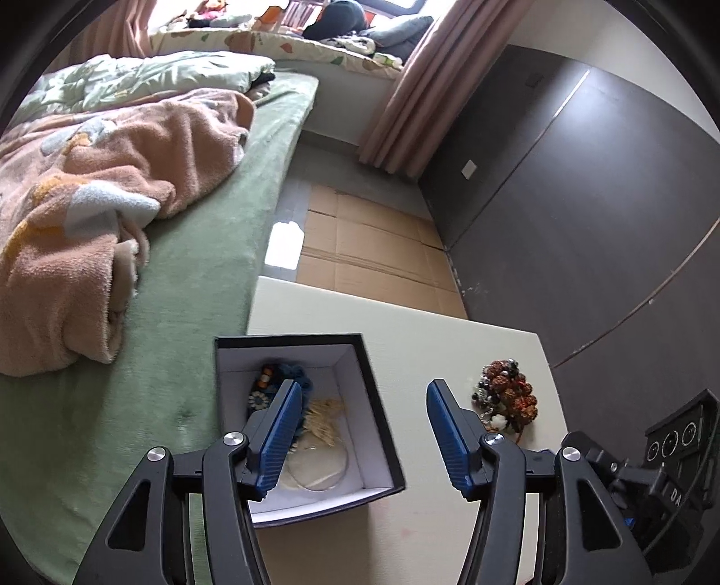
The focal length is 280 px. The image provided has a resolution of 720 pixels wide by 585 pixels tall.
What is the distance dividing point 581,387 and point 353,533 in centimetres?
73.3

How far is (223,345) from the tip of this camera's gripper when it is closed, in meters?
0.092

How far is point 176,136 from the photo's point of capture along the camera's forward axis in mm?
238

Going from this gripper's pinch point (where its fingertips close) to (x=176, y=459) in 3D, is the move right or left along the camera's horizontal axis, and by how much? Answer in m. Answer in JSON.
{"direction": "left", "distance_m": 0.060}

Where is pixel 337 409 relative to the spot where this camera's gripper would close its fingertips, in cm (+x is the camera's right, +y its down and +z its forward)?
(-2.0, 4.4, 8.6)

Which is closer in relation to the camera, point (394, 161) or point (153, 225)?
point (153, 225)

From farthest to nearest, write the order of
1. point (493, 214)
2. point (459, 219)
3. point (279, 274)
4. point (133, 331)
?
1. point (459, 219)
2. point (493, 214)
3. point (279, 274)
4. point (133, 331)

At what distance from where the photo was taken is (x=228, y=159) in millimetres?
311

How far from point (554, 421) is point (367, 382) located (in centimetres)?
33.0

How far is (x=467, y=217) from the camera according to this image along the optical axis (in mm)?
1176

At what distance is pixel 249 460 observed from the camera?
69 millimetres

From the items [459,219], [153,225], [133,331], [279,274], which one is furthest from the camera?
[459,219]

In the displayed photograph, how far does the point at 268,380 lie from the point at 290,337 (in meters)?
0.039

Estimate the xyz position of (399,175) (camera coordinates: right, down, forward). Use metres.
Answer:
(0.249, -0.902, 1.653)

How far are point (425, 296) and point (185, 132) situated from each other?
953 mm

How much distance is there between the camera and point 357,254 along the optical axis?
1044mm

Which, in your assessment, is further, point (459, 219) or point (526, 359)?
point (459, 219)

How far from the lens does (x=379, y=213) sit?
50.16 inches

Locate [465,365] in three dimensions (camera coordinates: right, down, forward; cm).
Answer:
(12.3, 6.3, 31.0)

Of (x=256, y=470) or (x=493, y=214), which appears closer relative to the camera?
(x=256, y=470)

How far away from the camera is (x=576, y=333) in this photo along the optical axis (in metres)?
0.619

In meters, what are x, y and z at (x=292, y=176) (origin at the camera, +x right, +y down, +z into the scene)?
(-0.335, -0.656, 1.189)

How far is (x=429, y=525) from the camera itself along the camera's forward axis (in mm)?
186

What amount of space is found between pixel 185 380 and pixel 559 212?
1026mm

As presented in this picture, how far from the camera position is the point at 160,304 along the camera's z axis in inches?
7.92

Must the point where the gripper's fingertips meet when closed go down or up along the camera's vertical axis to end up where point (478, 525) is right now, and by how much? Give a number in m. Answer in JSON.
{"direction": "down", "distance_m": 0.017}

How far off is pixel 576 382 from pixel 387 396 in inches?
26.66
